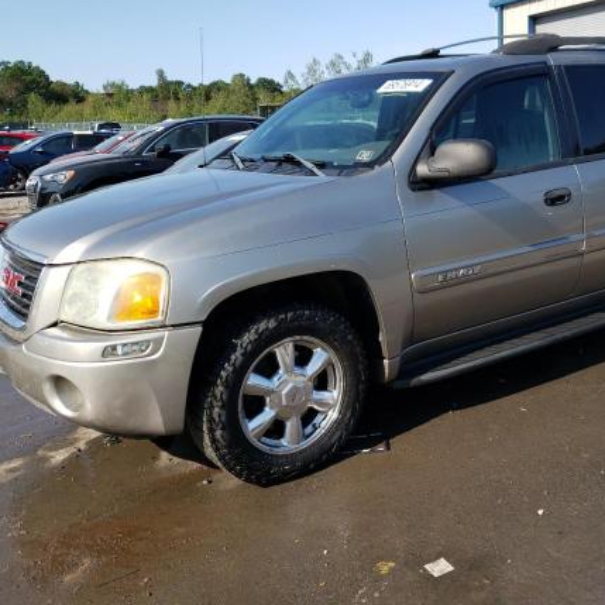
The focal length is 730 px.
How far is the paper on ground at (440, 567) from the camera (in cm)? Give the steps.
Edges: (427, 572), (450, 563)
Actual span ≈ 9.0 cm
Apparent span = sqrt((450 - 427)^2 + (572 - 563)^2) = 25 px
Depth = focal length * actual span / apparent span = 730 * 9.0 / 25 = 262.8 cm
